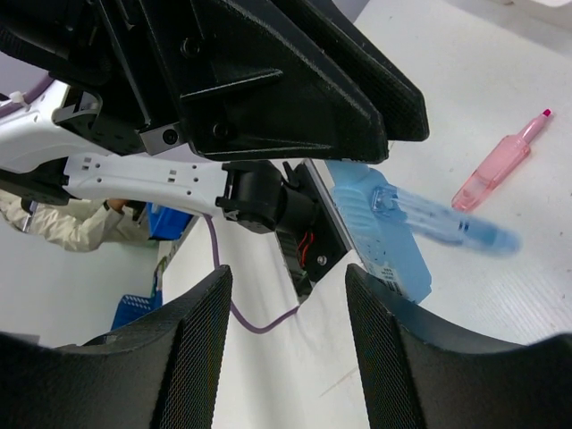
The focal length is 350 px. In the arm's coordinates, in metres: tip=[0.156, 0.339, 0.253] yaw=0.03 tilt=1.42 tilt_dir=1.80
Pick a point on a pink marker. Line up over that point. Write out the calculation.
Pink marker: at (513, 147)
Spot straight below the gripper: (526, 321)
Error right in the picture ~ 0.033 m (measured parallel to the ground, though from here the point appears left of the landing spot)
Error up in the picture ~ 0.148 m
Picture right, in the arm's axes = (cos(yaw), sin(yaw)) = (cos(0.03), sin(0.03)) = (1.000, 0.030)
Picture up, in the arm's axes = (-sin(yaw), cos(yaw)) = (-0.030, 1.000)
Move = error right * picture right + error up * picture up = 0.033 * (1.000, 0.030) + 0.148 * (-0.030, 1.000) = (0.029, 0.149) m
Target = tip + move = (0.156, 0.339) + (0.029, 0.149) = (0.185, 0.488) m
Distance to move = sqrt(0.029**2 + 0.149**2) = 0.152 m
Lined up before the move (within 0.02 m)? 0.152 >= 0.02, so no
